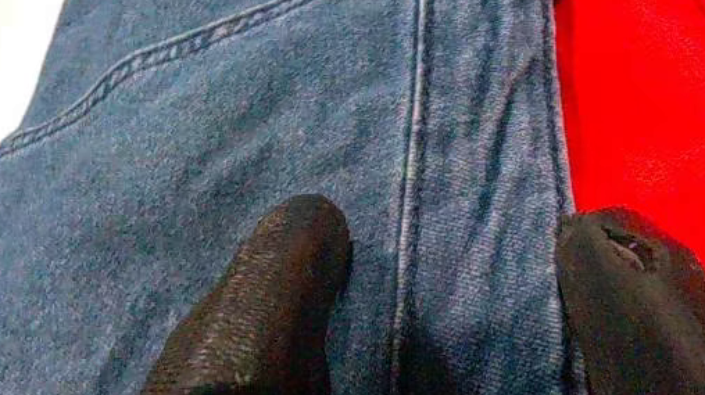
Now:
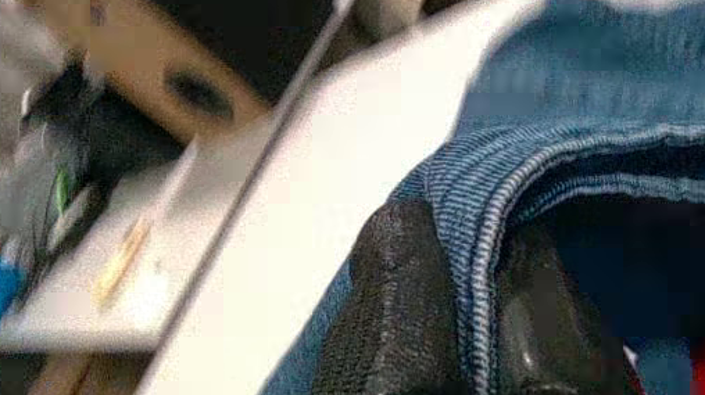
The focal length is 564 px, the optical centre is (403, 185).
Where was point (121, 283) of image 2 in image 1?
out of view
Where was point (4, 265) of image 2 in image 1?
out of view
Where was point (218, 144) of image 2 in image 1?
out of view
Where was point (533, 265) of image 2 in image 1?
on the gripper
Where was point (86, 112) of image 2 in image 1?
out of view
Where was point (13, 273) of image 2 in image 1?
out of view
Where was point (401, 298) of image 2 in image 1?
on the gripper
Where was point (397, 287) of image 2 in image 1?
on the gripper
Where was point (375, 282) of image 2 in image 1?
on the gripper
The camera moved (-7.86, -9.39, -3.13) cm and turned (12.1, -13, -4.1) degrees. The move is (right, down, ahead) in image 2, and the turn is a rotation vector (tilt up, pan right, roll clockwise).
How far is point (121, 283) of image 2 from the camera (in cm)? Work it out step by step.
In image 1: out of view, so can't triangulate
Estimated depth ≈ 81.3 cm
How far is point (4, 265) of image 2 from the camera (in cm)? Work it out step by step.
In image 1: out of view, so can't triangulate
Estimated depth ≈ 115.9 cm
